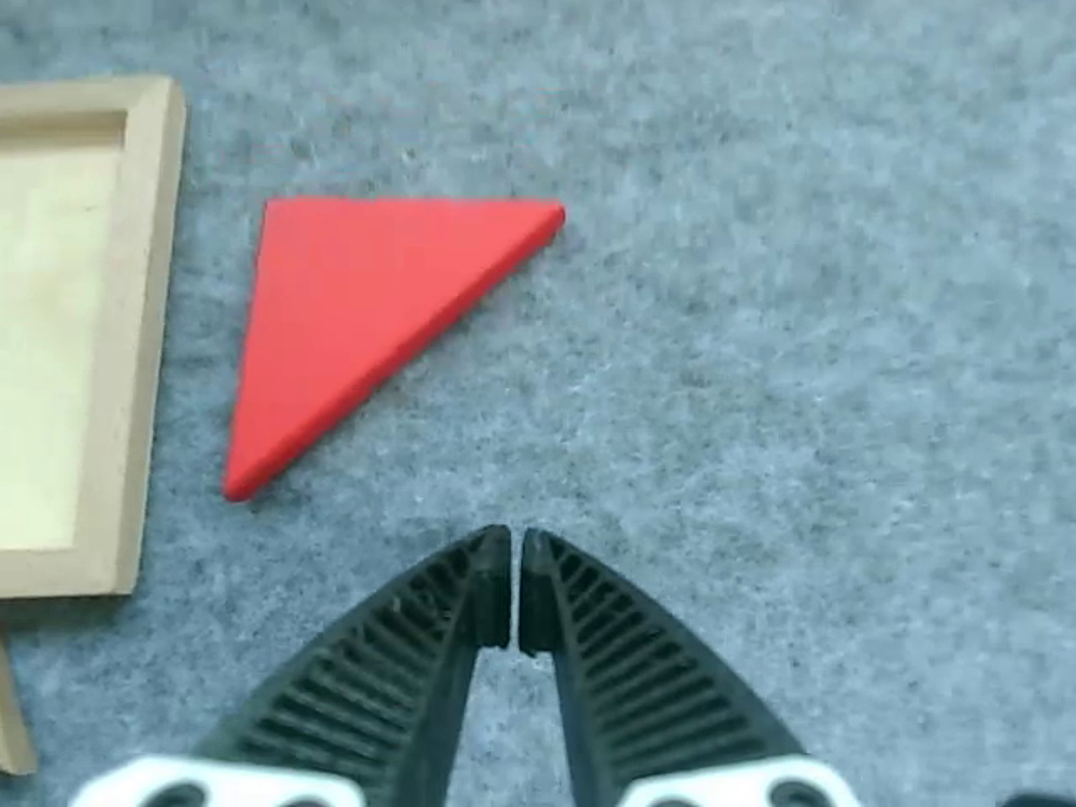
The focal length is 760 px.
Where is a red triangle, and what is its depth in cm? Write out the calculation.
Position in the image: (360, 321)
Edge pixels: (267, 201), (405, 364)
Size in pixels = sqrt((405 - 267)^2 + (364 - 201)^2) = 214 px
True size ≈ 5.1 cm
Distance from the camera = focal length * true size / size in pixels = 760 * 5.1 / 214 = 18.1 cm
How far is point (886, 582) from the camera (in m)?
0.159
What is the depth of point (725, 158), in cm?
18.3
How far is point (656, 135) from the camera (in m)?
0.185
